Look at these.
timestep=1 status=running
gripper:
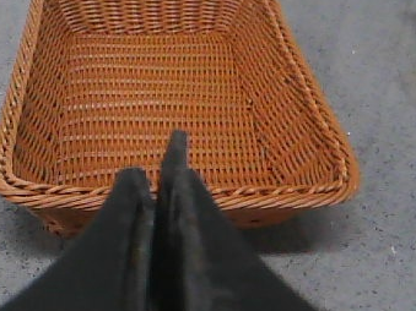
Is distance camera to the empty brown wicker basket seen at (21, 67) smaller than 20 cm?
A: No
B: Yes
A: No
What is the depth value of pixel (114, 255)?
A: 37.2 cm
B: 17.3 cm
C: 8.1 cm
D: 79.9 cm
C: 8.1 cm
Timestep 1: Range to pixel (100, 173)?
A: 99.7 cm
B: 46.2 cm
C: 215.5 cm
B: 46.2 cm
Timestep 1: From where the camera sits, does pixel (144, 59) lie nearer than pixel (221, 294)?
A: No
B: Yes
A: No
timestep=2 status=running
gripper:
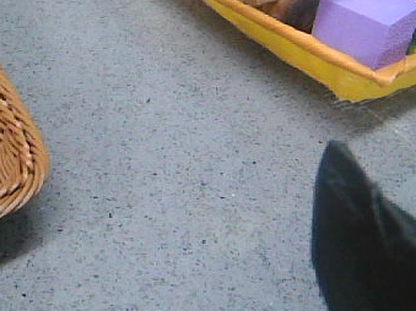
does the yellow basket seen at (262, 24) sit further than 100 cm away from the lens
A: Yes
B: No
B: No
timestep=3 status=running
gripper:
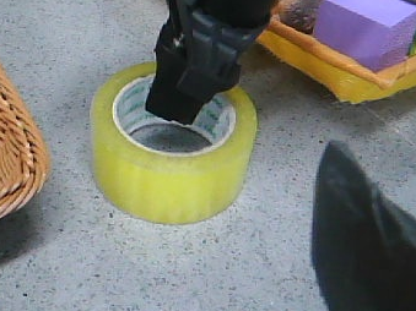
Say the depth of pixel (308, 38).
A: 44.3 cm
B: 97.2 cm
A: 44.3 cm
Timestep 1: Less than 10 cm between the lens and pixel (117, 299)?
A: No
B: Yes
B: Yes
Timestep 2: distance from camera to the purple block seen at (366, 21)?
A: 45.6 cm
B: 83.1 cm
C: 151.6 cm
A: 45.6 cm
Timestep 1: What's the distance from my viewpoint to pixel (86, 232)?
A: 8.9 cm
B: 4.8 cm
A: 8.9 cm
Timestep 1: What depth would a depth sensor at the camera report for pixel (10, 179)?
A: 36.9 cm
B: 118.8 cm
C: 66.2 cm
A: 36.9 cm
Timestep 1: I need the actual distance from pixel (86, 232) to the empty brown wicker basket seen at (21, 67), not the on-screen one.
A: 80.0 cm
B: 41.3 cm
B: 41.3 cm
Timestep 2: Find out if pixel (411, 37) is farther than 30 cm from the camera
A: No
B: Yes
B: Yes
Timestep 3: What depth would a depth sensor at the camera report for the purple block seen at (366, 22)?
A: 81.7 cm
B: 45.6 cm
B: 45.6 cm
